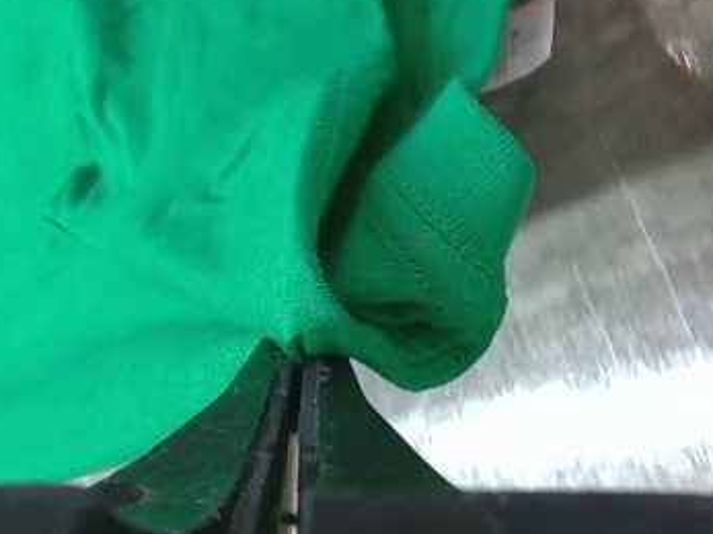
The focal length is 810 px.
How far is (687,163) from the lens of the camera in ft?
0.681

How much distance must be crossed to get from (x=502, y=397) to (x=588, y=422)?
0.091 feet

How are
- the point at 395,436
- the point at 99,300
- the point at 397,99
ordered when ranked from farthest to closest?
the point at 99,300 → the point at 397,99 → the point at 395,436

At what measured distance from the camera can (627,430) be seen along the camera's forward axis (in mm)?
230

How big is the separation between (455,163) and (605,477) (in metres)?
0.120

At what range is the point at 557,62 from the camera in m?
0.224

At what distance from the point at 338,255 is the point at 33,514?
0.132 metres

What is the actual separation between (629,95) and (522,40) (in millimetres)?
35

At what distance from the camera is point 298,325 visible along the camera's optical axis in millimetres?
140

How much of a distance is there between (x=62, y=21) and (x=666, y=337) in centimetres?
27.7

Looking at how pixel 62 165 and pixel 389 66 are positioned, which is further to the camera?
pixel 62 165

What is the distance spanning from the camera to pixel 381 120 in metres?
0.227

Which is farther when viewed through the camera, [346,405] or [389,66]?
[389,66]

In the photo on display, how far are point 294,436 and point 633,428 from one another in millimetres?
158

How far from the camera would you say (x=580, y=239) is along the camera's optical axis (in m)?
0.229

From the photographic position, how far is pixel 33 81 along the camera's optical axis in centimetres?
37.0

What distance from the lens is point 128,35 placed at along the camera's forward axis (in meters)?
0.311

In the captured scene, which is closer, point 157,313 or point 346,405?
point 346,405

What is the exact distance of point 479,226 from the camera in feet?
0.541

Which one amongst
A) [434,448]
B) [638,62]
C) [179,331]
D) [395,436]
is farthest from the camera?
[179,331]

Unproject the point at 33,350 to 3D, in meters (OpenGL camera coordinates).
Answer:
(-0.152, -0.039, -0.377)

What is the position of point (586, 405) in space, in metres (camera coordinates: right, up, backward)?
(0.066, -0.040, -0.237)

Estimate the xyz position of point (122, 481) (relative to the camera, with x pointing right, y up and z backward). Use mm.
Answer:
(-23, -21, -79)
